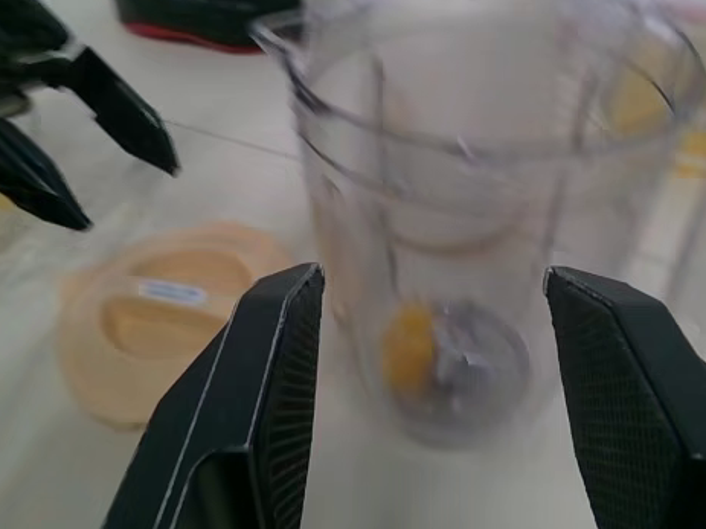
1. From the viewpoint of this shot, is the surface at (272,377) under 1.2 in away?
No.
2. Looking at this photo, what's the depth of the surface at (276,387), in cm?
It's roughly 6.7 cm from the lens.
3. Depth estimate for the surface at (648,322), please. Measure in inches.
2.8 in from the camera.
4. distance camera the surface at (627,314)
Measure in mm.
It's about 73 mm away.
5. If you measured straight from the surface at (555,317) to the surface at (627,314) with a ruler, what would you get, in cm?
Around 2.6 cm.
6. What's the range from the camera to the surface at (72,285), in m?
I'd estimate 0.354 m.
